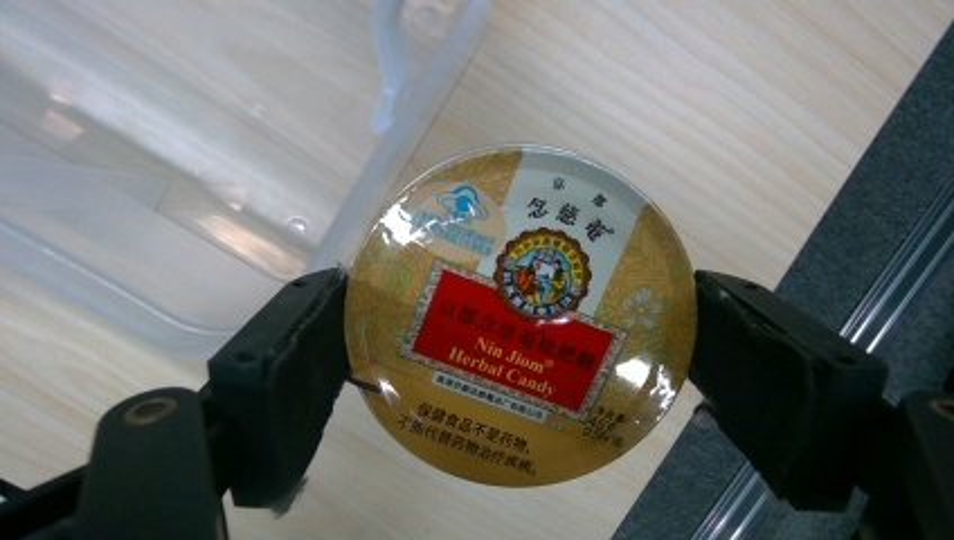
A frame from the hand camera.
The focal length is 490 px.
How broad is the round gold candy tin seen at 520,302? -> 2.5 in wide.
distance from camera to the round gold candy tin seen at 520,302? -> It's 3.5 in away.
